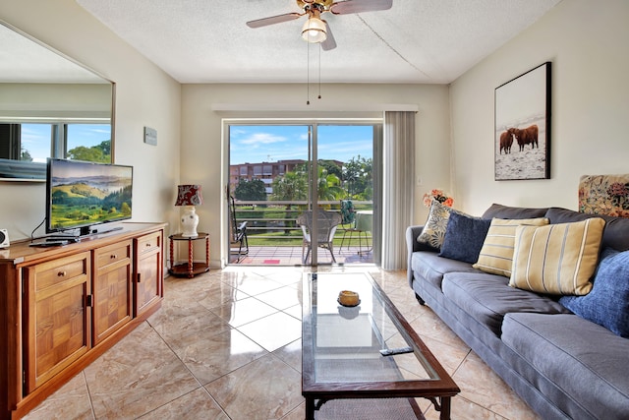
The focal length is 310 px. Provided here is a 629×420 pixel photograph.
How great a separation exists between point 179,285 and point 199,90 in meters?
2.52

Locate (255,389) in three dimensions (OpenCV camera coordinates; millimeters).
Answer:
(-319, 961, 1648)

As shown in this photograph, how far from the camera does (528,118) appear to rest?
2.72 m

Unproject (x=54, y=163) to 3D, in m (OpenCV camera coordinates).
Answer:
(-1.51, -0.27, 1.78)

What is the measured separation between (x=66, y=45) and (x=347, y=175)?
3.09 m

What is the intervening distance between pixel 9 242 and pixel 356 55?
3.18m

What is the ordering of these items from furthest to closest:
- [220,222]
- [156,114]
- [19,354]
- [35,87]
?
[220,222]
[156,114]
[35,87]
[19,354]

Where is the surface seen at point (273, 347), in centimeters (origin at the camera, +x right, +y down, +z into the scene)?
(-28, 93, 208)

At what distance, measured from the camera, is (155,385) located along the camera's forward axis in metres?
1.69

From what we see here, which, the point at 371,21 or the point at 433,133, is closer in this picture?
the point at 371,21

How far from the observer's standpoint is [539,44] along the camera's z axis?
2.60 metres

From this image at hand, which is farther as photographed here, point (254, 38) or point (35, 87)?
point (254, 38)

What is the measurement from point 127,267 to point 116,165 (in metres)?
0.79

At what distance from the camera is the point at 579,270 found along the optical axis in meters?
1.62

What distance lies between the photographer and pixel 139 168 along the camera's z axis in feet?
10.4

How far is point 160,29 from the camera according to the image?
2.73 metres

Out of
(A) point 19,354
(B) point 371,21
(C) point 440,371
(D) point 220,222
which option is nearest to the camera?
(C) point 440,371

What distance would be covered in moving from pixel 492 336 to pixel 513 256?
0.69 meters

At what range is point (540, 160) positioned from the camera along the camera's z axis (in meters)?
2.61

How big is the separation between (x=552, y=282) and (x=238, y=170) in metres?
3.61

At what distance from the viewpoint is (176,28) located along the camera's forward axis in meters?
2.71

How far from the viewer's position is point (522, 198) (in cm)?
286
